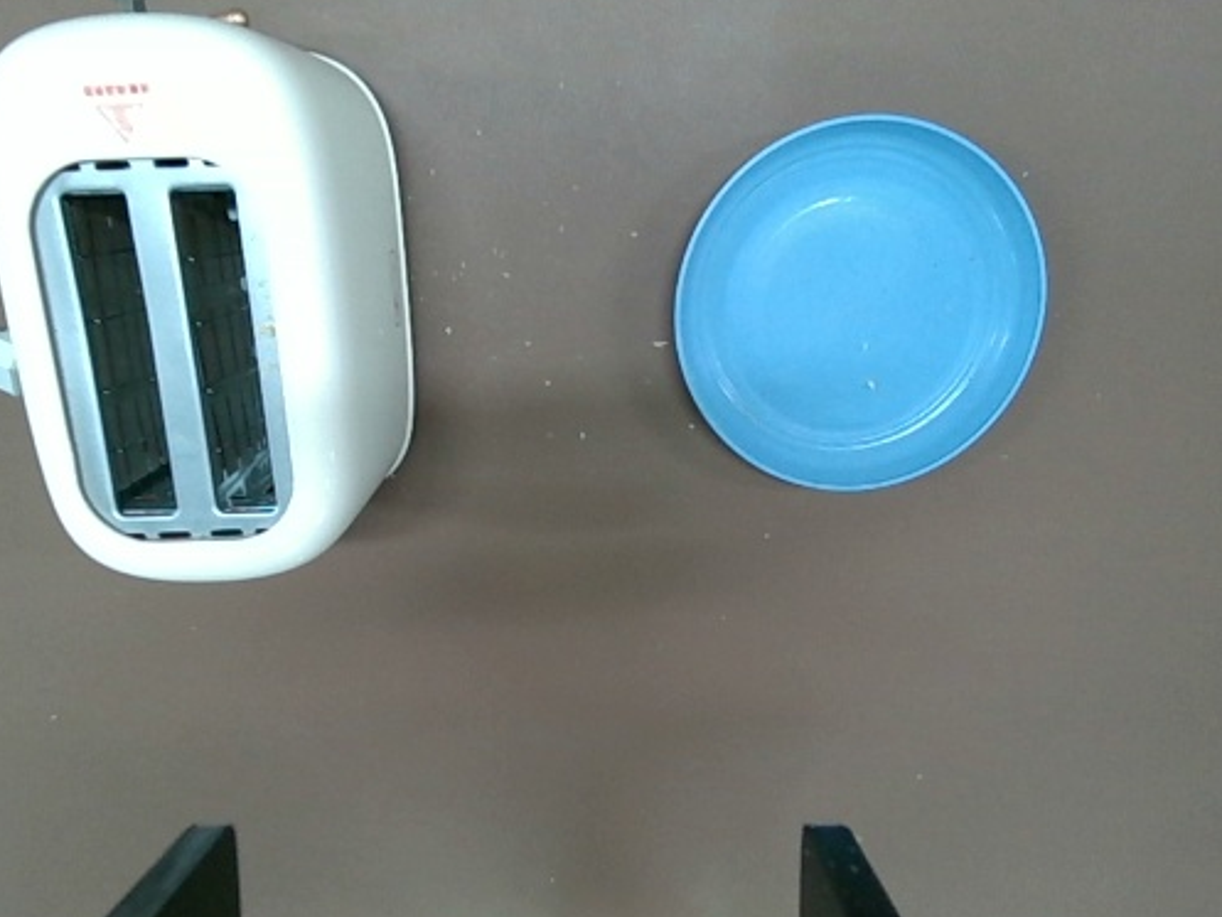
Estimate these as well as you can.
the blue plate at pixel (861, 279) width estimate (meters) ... 0.197
